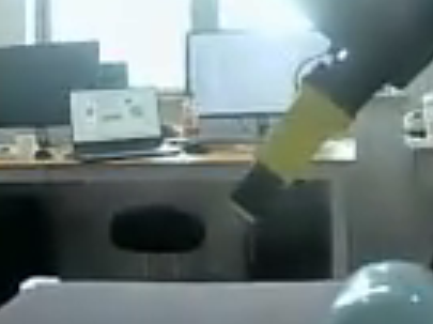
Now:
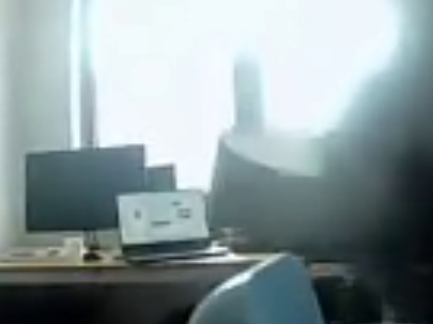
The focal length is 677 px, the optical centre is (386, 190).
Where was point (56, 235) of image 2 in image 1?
[7, 132]
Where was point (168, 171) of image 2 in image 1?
[121, 68]
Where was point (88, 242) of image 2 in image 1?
[39, 138]
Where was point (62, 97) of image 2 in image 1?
out of view
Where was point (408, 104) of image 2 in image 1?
moved
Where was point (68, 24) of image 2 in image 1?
out of view
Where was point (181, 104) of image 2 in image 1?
out of view
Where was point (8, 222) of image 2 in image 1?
out of view
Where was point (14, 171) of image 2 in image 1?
out of view
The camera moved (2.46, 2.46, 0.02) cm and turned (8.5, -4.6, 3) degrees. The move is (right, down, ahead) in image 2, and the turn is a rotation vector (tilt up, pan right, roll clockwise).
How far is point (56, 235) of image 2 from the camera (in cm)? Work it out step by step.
Match in image 1: (7, 132)
Lens distortion: too large to triangulate
Estimated depth ≈ 261.3 cm
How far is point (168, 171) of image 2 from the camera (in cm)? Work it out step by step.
Match in image 1: (121, 68)
Lens distortion: too large to triangulate
Estimated depth ≈ 264.0 cm
